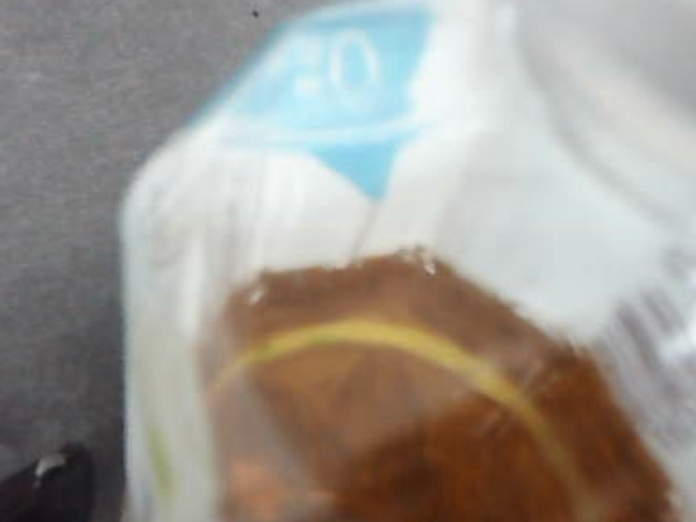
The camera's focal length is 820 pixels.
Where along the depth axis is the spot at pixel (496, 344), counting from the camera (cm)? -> 24.2 centimetres
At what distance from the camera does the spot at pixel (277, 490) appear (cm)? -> 19.5 centimetres
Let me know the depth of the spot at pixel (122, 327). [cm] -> 24.9 centimetres
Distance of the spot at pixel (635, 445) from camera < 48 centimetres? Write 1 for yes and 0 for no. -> 1
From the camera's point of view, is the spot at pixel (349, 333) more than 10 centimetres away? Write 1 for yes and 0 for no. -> 1
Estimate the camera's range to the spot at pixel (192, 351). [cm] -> 23.0 centimetres
